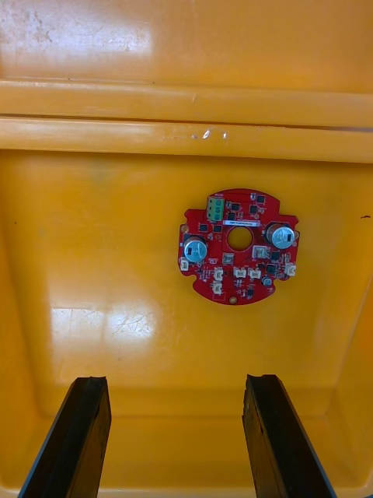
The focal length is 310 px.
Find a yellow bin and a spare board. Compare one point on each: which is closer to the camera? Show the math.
Yellow bin: at (187, 101), depth ≈ 14.3 cm
Spare board: at (238, 245), depth ≈ 23.5 cm
Comparison: 14.3 < 23.5
Answer: yellow bin
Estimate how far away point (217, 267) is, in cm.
23.4
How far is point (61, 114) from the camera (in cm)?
14.4
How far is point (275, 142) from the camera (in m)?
0.151
